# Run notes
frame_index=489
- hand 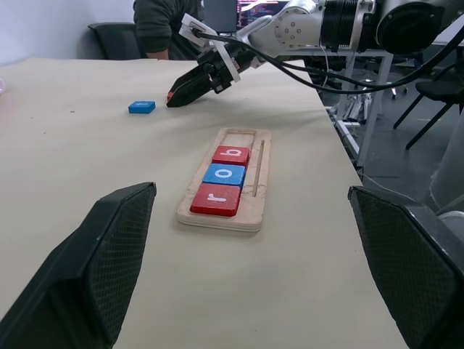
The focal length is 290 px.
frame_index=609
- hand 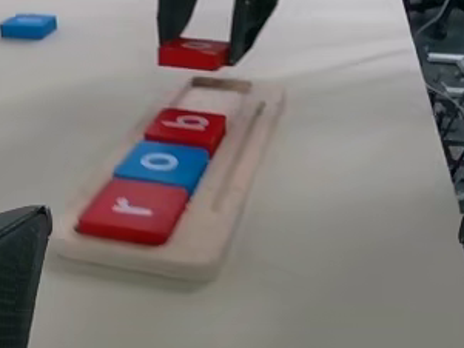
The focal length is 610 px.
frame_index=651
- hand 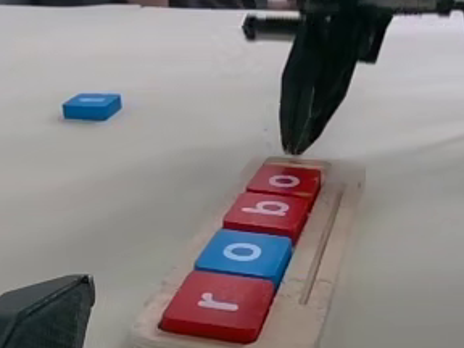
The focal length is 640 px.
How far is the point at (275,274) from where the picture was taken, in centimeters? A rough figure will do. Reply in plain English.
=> The range from the camera to the point at (275,274) is 21 cm.
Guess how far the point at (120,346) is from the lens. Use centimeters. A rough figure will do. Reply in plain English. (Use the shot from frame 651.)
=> The point at (120,346) sits 20 cm from the camera.
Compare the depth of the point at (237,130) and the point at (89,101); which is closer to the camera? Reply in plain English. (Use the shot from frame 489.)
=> Between the point at (237,130) and the point at (89,101), the one that comes first in depth is the point at (237,130).
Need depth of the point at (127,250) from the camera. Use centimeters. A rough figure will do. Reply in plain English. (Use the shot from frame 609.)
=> The estimated depth of the point at (127,250) from the camera is 19 cm.
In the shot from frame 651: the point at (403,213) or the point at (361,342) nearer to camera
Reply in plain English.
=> Out of the point at (403,213) and the point at (361,342), closest to the camera is the point at (361,342).
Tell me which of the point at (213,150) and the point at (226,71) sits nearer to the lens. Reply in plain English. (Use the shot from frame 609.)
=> Measured from the camera, the closer of the point at (213,150) and the point at (226,71) is the point at (213,150).
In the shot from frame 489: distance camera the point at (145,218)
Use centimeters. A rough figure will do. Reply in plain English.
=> The camera sees the point at (145,218) at a depth of 9 cm.
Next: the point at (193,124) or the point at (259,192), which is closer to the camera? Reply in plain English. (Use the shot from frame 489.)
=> Comparing how far the point at (193,124) and the point at (259,192) are from the camera, the nearer is the point at (259,192).
